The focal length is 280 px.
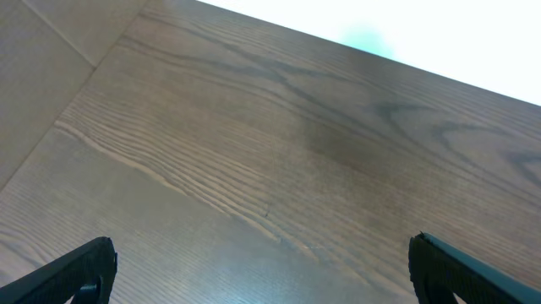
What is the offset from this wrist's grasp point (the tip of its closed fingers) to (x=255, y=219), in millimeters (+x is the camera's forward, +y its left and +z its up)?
(308, 24, -65)

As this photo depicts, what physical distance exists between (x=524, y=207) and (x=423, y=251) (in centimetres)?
41.9

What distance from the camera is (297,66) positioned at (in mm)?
488

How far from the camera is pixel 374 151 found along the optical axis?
16.62 inches

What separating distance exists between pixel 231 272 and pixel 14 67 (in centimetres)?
44.2

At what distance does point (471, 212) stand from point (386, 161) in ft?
0.428

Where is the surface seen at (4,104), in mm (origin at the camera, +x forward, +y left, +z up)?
(414, 408, 74)

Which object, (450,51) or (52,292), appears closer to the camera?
(52,292)

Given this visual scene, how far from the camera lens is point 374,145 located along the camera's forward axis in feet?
1.395

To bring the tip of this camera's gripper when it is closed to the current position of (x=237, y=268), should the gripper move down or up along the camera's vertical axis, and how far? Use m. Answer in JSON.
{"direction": "down", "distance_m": 0.128}

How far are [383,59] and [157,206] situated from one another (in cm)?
44.7

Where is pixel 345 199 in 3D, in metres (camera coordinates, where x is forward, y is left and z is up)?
(0.401, -0.106, -0.069)

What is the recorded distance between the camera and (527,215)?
0.370 metres

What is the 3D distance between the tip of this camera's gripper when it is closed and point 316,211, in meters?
0.315

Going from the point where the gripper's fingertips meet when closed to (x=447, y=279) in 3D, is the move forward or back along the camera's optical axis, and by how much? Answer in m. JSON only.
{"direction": "back", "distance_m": 0.022}

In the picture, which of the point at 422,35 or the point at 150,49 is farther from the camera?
the point at 150,49

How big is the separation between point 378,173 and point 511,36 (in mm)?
236

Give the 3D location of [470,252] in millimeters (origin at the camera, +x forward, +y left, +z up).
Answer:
(362, -264, -133)

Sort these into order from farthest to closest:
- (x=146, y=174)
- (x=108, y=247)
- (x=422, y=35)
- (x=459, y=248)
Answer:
(x=146, y=174) → (x=422, y=35) → (x=459, y=248) → (x=108, y=247)

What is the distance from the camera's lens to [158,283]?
38.5 centimetres

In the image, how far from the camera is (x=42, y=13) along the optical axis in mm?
410

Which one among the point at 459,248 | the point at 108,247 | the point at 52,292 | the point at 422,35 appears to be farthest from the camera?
the point at 422,35

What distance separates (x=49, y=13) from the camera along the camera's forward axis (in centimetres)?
41.8

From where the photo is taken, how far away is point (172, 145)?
0.456 meters

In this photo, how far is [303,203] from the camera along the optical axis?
405 mm

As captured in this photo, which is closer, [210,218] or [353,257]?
[353,257]

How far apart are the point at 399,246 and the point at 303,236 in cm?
13.0
